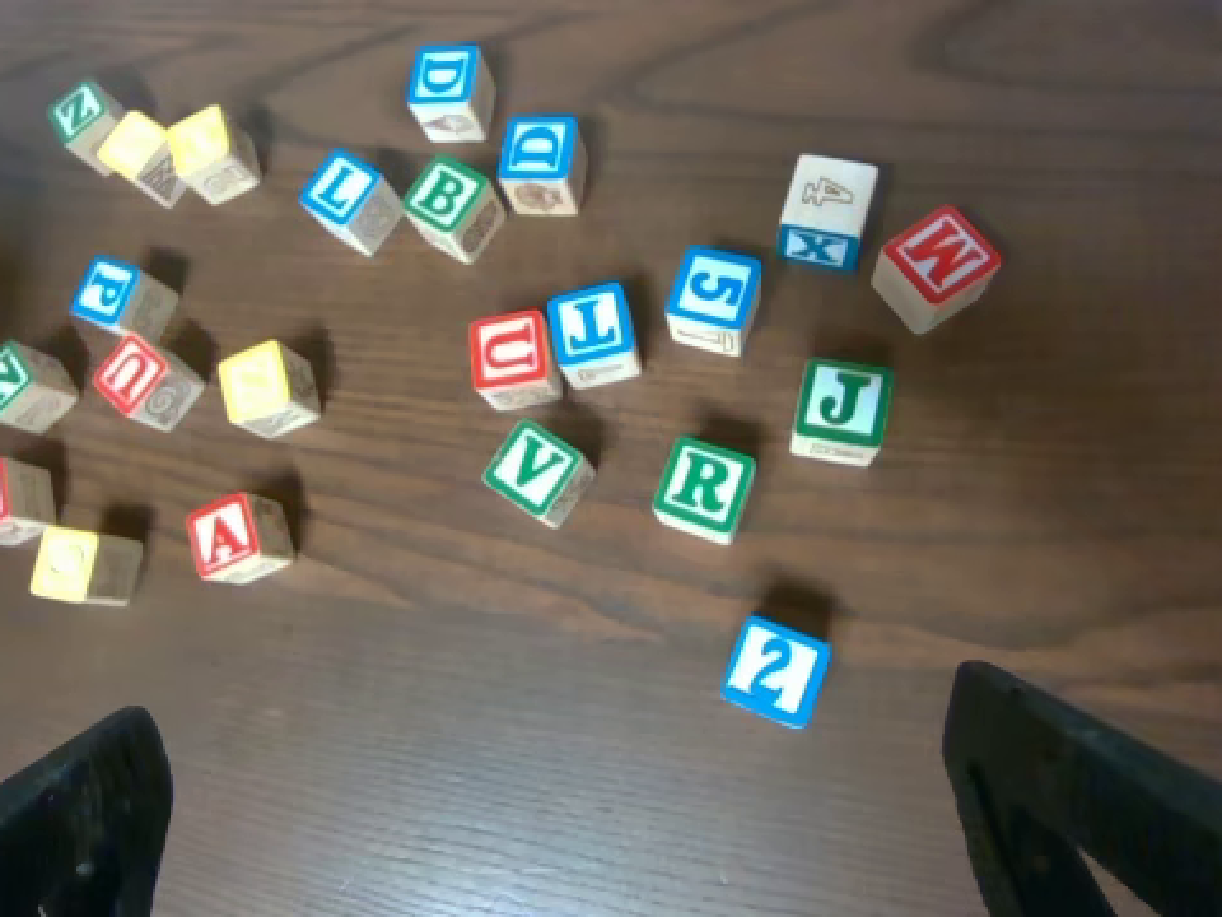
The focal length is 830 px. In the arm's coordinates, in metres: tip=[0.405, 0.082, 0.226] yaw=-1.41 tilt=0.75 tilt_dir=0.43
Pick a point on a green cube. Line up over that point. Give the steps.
Green cube: pixel (838, 424)
Spot straight below the gripper: (677, 717)
Gap right in the image: about 0.063 m
Gap up in the image: about 0.100 m
Image right, in the arm's axes = (cos(yaw), sin(yaw)) = (cos(-1.41), sin(-1.41)) = (0.160, -0.987)
Image up, in the arm's axes = (-sin(yaw), cos(yaw)) = (0.987, 0.160)
Move = gap right * image right + gap up * image up = 0.063 * (0.160, -0.987) + 0.100 * (0.987, 0.160) = (0.109, -0.046) m
Target = tip + move = (0.405, 0.082) + (0.109, -0.046) = (0.514, 0.036) m
Distance to move = sqrt(0.109^2 + (-0.046)^2) = 0.118 m
Lined up before the move (within 0.02 m)? 0.118 >= 0.02, so no
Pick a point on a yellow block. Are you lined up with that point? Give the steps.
Yellow block: pixel (70, 546)
Spot straight below the gripper: (677, 717)
Gap right in the image: about -0.260 m
Gap up in the image: about 0.067 m
Image right, in the arm's axes = (cos(yaw), sin(yaw)) = (cos(-1.41), sin(-1.41)) = (0.160, -0.987)
Image up, in the arm's axes = (-sin(yaw), cos(yaw)) = (0.987, 0.160)
Move = gap right * image right + gap up * image up = -0.260 * (0.160, -0.987) + 0.067 * (0.987, 0.160) = (0.025, 0.267) m
Target = tip + move = (0.405, 0.082) + (0.025, 0.267) = (0.430, 0.349) m
Distance to move = sqrt(0.025^2 + 0.267^2) = 0.268 m
Lined up (within 0.02 m)? 0.268 >= 0.02, so no
